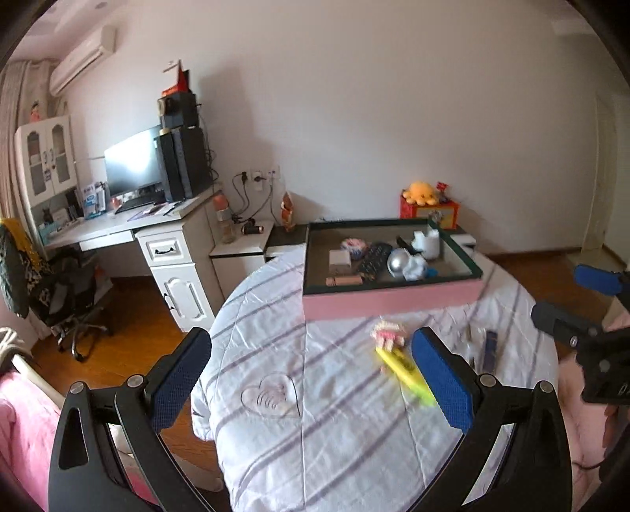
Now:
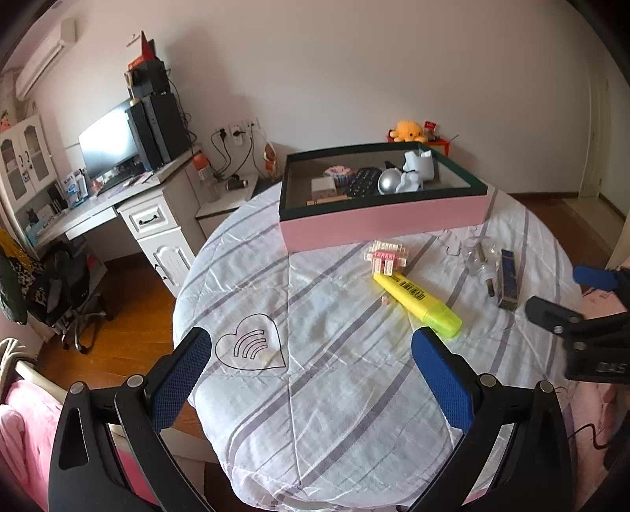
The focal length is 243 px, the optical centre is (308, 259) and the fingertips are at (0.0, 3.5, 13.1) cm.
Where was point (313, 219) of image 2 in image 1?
[330, 297]
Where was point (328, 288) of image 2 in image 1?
[338, 356]
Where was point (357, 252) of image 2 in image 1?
[364, 326]
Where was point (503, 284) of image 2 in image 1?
[483, 363]
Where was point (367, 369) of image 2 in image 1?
[364, 423]
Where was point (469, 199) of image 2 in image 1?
[466, 283]
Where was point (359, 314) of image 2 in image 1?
[361, 380]
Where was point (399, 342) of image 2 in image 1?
[390, 404]
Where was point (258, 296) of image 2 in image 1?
[279, 358]
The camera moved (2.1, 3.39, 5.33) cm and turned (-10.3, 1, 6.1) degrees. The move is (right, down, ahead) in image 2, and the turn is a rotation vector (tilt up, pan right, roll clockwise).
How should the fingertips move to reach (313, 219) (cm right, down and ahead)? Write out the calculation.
Same point in image 1: (330, 297)
Lens distortion: small
Without the rotation = (330, 297) rotated by (10.3, -1, -6.1) degrees = (327, 251)
Disparity in y = 251 - 219 = 32 px
Pixels from centre = 251 - 259 = -8 px
Depth = (focal length * move down - pixels from centre * move ahead) / disparity = (243 * 3.39 - (-8) * 5.33) / 32 = (823.77 - (-42.64)) / 32 = 866.41 / 32 = 27.1 cm
Right of the camera = (x - centre x) * depth / focal length = (313 - 308) * 27.1 / 243 = 0.6 cm
Down from the camera = (y - centre y) * depth / focal length = (219 - 259) * 27.1 / 243 = -4.5 cm
Offset = (right, down, depth) - fingertips = (0.6, -4.5, 27.1) - (0.0, 3.5, 13.1) = (0.6, -8.0, 14.0) cm
Is that point where the fingertips would close? no
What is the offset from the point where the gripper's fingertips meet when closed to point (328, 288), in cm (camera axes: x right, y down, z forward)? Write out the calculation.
Same point in image 1: (338, 356)
Lens distortion: too large to triangulate
Depth ≈ 24.1 cm
Right of the camera = (x - centre x) * depth / focal length = (328 - 308) * 24.1 / 243 = 2.0 cm
Down from the camera = (y - centre y) * depth / focal length = (288 - 259) * 24.1 / 243 = 2.9 cm
Offset = (right, down, depth) - fingertips = (2.0, 2.9, 24.1) - (0.0, 3.5, 13.1) = (2.0, -0.6, 11.0) cm
Is that point where the fingertips would close? no
